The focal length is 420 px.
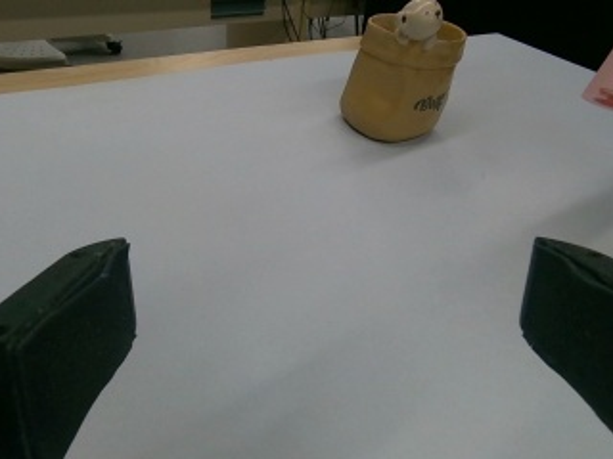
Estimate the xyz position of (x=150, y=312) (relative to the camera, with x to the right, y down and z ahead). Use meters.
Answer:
(-0.070, 0.037, 0.183)

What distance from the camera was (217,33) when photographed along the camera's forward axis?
7.315ft

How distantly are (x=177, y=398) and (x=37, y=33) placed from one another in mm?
1395

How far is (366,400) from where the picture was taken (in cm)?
16.7

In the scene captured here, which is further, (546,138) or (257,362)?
(546,138)

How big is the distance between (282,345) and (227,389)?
31mm

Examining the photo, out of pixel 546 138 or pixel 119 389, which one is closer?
pixel 119 389

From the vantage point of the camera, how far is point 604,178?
1.100 ft

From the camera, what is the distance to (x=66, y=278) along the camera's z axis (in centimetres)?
6.7

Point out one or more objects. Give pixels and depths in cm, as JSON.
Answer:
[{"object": "cup", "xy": [399, 81], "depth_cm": 30.0}]

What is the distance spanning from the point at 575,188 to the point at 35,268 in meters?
0.356

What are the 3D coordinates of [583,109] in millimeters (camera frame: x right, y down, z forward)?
(284, -123, 441)

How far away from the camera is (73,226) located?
21.7cm

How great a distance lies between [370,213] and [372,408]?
0.126 m

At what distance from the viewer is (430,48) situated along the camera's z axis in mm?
287

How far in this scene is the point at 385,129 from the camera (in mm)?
320

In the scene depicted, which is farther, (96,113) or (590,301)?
(96,113)

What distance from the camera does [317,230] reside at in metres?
0.242
